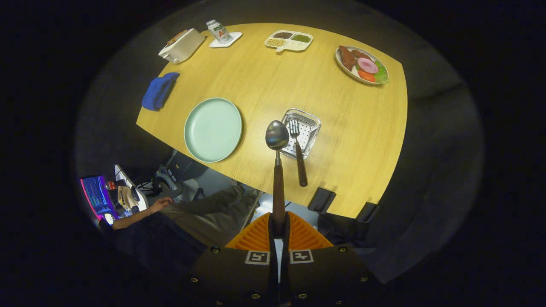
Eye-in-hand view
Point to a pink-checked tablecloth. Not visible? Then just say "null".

null

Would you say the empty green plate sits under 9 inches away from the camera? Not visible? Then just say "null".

No

